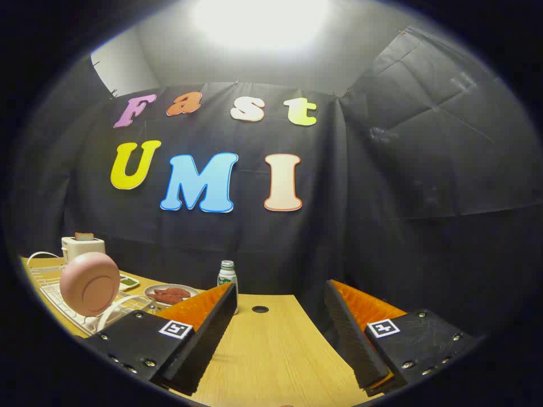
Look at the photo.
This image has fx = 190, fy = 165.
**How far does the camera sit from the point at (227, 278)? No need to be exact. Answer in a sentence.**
Seen from the camera, the point at (227, 278) lies at a depth of 46 cm.

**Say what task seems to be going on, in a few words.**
Unclear; the open gripper isn't holding anything

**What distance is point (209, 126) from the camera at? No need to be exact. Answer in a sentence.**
The estimated depth of point (209, 126) from the camera is 88 cm.

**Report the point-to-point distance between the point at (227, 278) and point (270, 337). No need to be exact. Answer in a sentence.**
The Euclidean distance from the point at (227, 278) to point (270, 337) measures 22 cm.

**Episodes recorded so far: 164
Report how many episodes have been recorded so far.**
164 episodes

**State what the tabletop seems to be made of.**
It looks like light-colored wood or a wood-look laminate.

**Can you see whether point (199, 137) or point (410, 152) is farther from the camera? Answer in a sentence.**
Comparing how far point (199, 137) and point (410, 152) are from the camera, the farther is point (199, 137).

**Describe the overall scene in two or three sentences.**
A two-fingered gripper with orange inner surfaces and black-and-white square markers reaches over a light wooden table. On the left side of the table are a white toaster, a round pink object, a plate with something reddish on it and a bottle. Behind the table hangs a black cloth with colorful letters spelling "Fast UMI".

